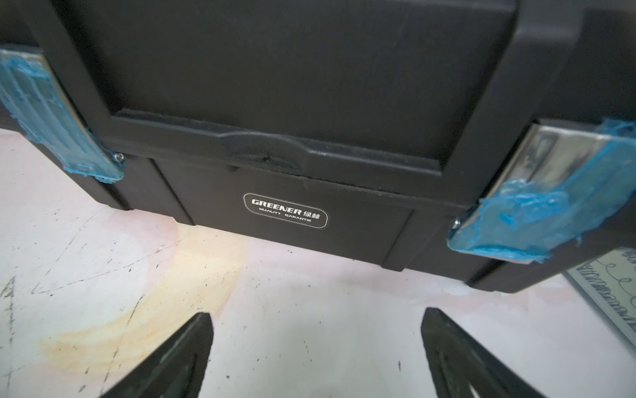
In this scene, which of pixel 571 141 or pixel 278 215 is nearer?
pixel 571 141

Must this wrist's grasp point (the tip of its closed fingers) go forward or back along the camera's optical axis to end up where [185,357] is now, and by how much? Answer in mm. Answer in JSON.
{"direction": "back", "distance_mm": 18}

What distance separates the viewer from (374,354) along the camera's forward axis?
0.15m

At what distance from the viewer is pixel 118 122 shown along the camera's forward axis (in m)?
0.12

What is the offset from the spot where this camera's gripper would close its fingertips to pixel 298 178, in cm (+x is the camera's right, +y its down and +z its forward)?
(-0.9, -5.9, 2.1)

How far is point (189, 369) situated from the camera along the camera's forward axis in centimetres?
8.1

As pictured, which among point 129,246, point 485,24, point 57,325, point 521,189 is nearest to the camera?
point 485,24

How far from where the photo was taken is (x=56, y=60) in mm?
100

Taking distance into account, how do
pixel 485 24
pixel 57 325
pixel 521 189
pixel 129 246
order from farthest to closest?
pixel 129 246 > pixel 57 325 > pixel 521 189 > pixel 485 24

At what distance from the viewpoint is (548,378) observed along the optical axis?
0.14m

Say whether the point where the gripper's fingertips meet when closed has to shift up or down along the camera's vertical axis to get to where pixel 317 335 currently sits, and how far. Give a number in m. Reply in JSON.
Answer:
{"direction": "down", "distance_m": 0.040}

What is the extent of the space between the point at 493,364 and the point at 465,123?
74mm

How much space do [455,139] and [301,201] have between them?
88 millimetres

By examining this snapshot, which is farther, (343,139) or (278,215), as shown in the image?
(278,215)

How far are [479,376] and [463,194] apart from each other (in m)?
0.07

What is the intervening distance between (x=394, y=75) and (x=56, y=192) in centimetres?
33.0

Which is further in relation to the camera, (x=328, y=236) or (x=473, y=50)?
(x=328, y=236)

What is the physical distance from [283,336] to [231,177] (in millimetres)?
106

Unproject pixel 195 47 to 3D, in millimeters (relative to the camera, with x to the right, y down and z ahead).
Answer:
(-50, -57, 93)

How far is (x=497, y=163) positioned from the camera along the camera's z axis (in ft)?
0.30

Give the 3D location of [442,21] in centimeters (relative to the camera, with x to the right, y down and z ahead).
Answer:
(4.1, -5.2, 7.2)

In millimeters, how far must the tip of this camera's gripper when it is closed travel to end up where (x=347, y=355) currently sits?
75

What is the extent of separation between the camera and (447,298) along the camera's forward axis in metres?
0.17

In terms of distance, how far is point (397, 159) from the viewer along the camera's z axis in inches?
4.01

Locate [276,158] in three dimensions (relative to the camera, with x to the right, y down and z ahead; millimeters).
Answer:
(-20, -18, 115)

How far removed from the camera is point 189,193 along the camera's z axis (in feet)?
0.54

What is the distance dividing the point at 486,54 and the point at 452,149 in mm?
31
